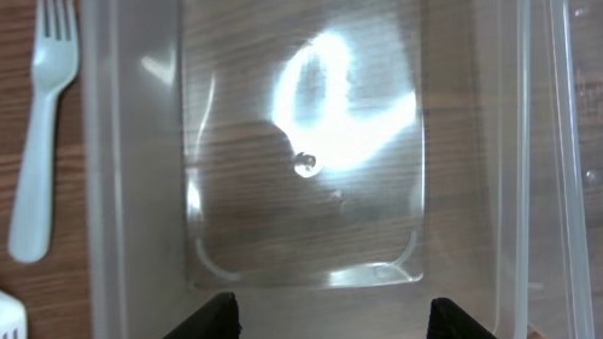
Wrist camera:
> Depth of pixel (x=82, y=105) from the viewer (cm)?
About 25.7 cm
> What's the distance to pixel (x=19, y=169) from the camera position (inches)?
About 10.1 in
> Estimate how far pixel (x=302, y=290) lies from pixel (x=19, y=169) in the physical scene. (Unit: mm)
About 192 mm
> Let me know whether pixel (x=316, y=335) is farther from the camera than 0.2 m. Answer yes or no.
Yes
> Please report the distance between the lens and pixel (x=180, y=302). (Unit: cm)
About 26.0 cm
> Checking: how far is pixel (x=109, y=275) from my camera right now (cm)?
About 25.8 cm
